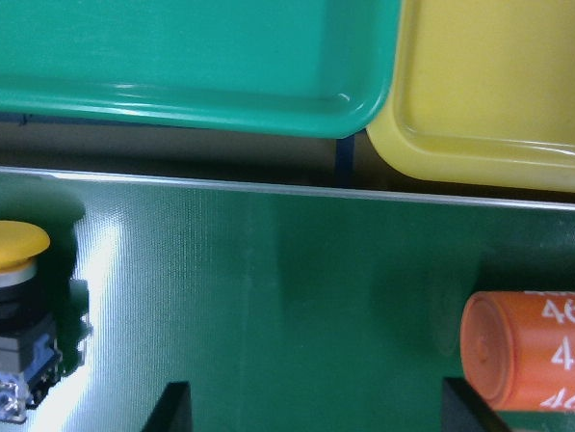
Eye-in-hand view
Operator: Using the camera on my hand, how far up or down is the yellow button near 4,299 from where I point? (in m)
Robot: Up by 0.029 m.
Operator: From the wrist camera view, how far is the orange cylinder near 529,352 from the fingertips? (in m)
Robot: 0.082 m.
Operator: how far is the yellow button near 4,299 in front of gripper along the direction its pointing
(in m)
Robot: 0.018 m.
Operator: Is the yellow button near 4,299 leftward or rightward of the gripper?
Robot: Left.
